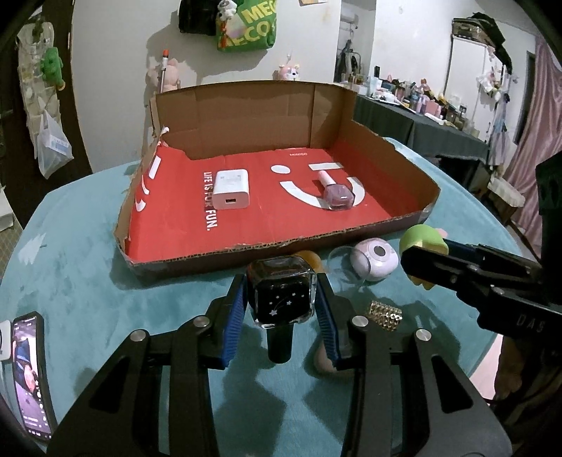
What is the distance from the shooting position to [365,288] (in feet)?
0.64

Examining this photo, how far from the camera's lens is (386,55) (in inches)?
43.86

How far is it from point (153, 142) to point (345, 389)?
14.62 inches

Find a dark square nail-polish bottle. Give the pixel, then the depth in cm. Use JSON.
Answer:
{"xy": [281, 297], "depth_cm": 10.2}

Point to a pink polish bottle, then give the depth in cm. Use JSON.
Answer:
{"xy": [337, 192], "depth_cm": 27.3}

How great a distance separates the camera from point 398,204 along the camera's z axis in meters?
0.28

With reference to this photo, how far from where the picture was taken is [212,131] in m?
0.34

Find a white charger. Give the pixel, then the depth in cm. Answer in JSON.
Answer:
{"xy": [232, 189], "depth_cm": 25.4}

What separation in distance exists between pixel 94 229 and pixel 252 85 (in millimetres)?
333

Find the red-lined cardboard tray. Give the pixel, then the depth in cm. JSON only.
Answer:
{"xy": [197, 264], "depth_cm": 17.2}

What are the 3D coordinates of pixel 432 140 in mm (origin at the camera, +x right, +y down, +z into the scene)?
(849, -465, 913)

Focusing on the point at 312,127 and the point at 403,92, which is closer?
the point at 312,127

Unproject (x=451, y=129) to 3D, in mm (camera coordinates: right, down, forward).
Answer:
(1126, -620, 978)

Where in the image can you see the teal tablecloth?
[88, 281]

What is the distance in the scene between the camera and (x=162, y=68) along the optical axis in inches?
31.62

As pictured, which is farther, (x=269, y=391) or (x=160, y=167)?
(x=160, y=167)

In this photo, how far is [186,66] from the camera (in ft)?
2.99

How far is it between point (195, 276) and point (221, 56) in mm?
1283

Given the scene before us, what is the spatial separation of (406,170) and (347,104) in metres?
0.19

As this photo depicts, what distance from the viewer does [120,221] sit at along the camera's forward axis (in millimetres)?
150

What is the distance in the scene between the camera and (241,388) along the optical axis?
122 mm

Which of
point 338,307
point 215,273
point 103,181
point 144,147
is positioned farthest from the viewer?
point 144,147
